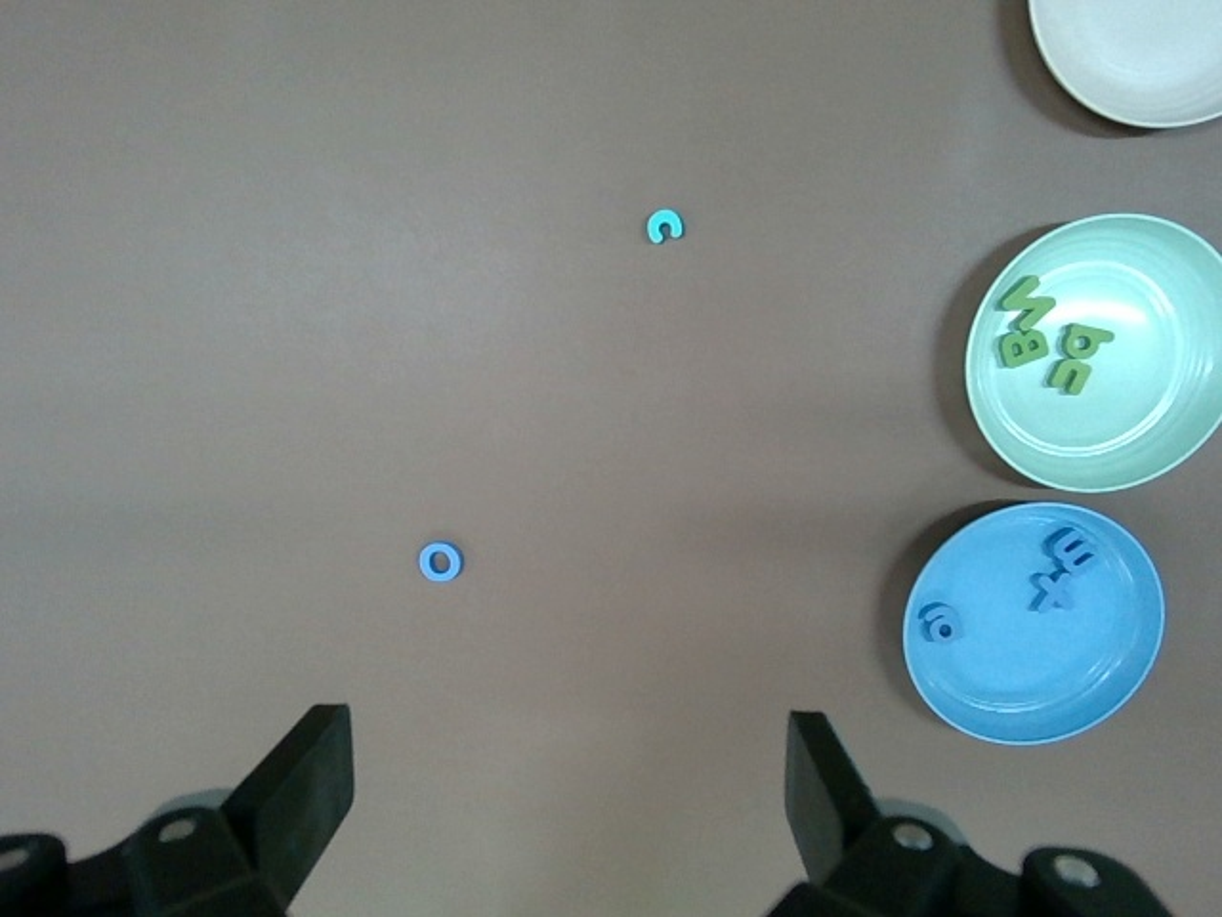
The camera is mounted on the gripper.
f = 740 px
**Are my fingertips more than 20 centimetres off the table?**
Yes

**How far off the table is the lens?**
Approximately 56.6 centimetres

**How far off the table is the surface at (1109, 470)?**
Approximately 1.8 centimetres

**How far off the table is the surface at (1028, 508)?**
Approximately 2.2 centimetres

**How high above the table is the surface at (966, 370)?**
Approximately 2.7 centimetres

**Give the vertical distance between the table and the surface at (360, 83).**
Approximately 0.0 centimetres

